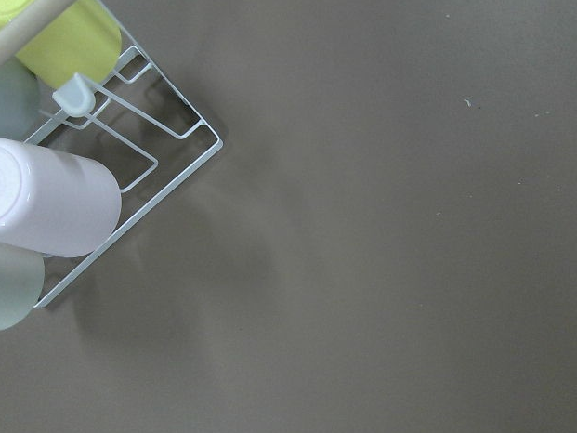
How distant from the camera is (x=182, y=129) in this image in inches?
16.02

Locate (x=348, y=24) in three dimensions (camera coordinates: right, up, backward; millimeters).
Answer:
(57, 183, -411)

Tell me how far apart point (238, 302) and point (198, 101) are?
0.192 meters

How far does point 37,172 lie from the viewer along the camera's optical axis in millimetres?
246

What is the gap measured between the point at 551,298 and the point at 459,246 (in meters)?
0.085

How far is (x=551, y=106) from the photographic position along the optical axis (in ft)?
1.261

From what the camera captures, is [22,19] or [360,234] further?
[360,234]

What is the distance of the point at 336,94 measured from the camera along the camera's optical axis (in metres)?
0.402

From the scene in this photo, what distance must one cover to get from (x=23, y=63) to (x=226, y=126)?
16.5cm

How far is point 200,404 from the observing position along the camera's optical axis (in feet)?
1.216

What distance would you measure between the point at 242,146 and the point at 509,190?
0.240 meters

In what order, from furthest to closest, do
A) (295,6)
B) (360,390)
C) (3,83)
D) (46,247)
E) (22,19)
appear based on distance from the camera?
(295,6), (360,390), (3,83), (46,247), (22,19)

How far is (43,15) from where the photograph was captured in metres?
0.244

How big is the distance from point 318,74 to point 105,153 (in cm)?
21.5

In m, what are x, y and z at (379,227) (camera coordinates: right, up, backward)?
(0.080, -0.009, -0.381)

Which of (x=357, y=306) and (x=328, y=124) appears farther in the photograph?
(x=328, y=124)

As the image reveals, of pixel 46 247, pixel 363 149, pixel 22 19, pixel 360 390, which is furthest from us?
pixel 363 149

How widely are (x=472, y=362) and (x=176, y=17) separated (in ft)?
1.373

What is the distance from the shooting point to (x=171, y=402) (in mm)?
373

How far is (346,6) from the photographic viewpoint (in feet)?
1.358

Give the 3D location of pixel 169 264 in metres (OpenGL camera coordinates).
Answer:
(-0.108, -0.043, -0.391)

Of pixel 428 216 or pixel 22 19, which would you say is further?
pixel 428 216

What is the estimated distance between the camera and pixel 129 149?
409mm
